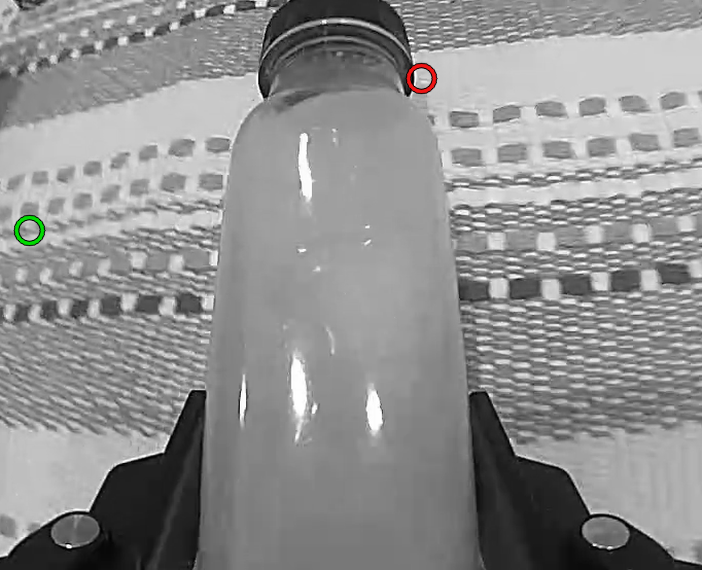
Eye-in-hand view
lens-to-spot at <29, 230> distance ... 8 inches
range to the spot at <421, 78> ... 7 inches
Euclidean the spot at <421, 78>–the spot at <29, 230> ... 6 inches
